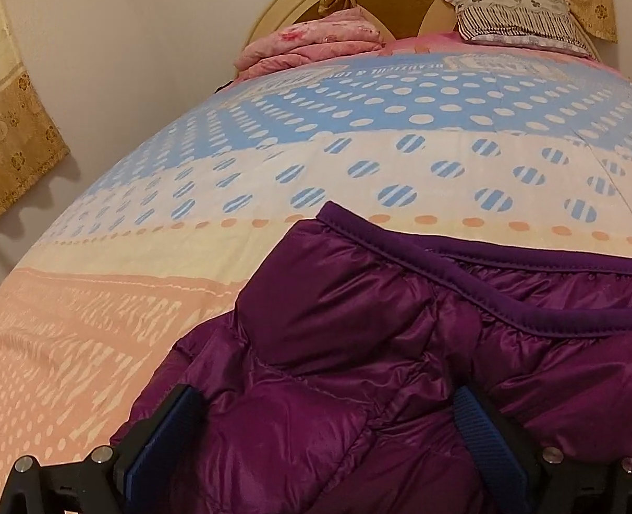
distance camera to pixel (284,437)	0.087 m
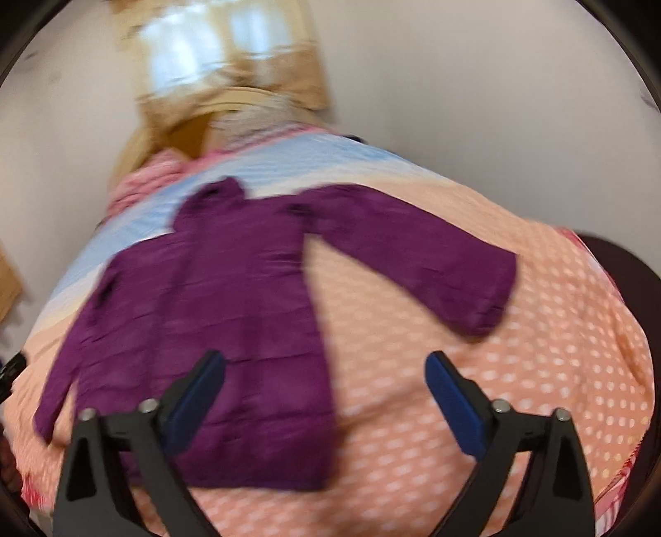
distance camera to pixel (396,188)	0.468 m
